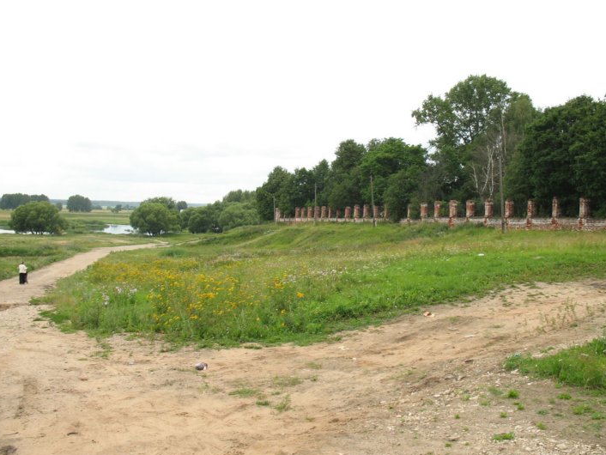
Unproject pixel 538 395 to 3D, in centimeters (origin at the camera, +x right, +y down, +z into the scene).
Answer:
(328, 234, 698)

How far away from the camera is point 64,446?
6758 mm

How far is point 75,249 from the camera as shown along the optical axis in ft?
201

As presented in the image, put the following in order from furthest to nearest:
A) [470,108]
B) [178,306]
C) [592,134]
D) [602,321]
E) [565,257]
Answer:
1. [470,108]
2. [592,134]
3. [565,257]
4. [178,306]
5. [602,321]

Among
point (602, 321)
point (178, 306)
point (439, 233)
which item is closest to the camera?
point (602, 321)

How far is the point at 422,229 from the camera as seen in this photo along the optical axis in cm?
4274

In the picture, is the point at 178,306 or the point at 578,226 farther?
the point at 578,226

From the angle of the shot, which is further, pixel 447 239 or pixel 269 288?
pixel 447 239

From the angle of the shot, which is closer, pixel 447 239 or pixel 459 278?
pixel 459 278

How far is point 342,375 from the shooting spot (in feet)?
30.0

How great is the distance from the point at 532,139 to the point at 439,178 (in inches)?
815

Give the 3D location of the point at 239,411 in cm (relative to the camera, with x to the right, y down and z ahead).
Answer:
(-99, 286, 776)

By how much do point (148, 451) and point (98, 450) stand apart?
700mm

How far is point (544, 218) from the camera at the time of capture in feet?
112

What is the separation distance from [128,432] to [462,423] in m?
4.62

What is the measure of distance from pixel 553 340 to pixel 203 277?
36.1 ft

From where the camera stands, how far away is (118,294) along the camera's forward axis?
17.5 metres

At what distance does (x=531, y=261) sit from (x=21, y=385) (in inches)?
639

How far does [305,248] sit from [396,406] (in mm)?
37990

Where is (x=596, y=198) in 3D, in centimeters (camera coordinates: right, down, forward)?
(1914, -188, 3276)

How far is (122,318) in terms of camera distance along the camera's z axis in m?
14.3

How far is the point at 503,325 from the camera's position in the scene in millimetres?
11201

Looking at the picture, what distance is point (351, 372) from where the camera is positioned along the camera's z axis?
30.5ft
